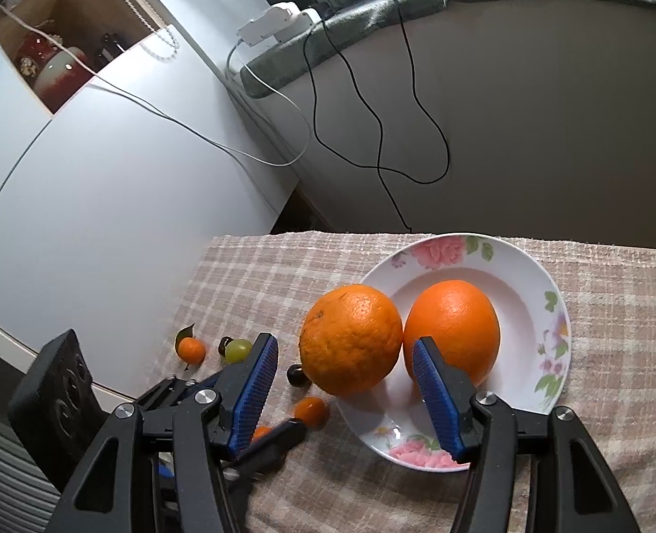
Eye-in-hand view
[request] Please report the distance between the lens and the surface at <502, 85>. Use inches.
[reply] 12 inches
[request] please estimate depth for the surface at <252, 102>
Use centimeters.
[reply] 53 centimeters
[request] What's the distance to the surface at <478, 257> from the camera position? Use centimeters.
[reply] 21 centimeters
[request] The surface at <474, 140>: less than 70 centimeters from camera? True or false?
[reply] true
